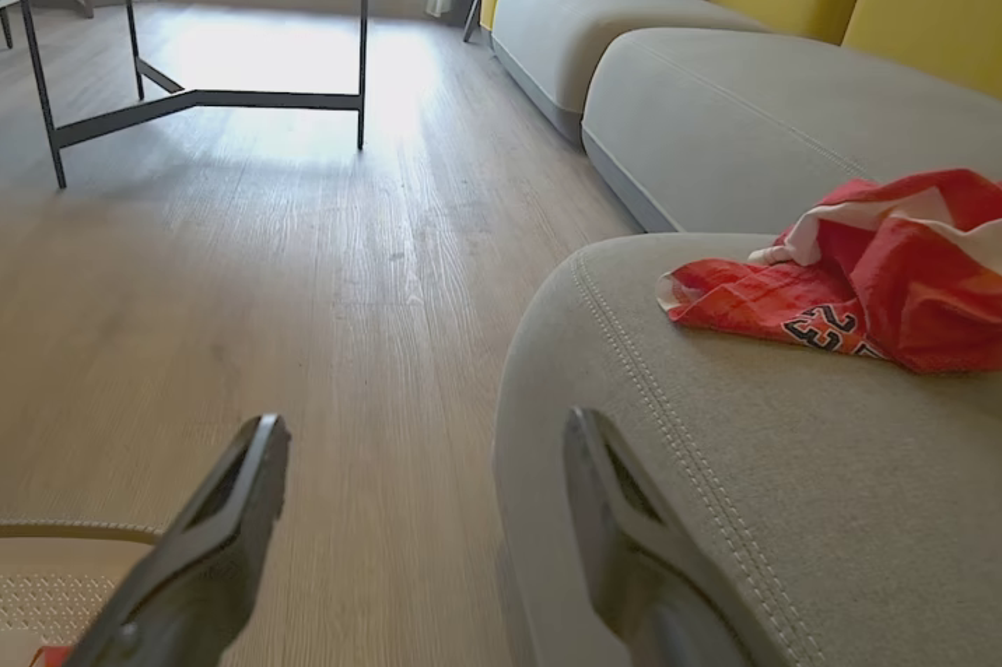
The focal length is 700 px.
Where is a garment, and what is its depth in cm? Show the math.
Position in the image: (920, 274)
Endpoints: (891, 359), (928, 172)
Size in the image = sqrt((928 - 891)**2 + (359 - 172)**2) = 191 px
Physical size ~ 10.6 cm
Distance from the camera = focal length * physical size / size in the image = 700 * 10.6 / 191 = 38.8 cm
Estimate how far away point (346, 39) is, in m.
2.975
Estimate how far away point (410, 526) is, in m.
0.729
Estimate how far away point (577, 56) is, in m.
1.775
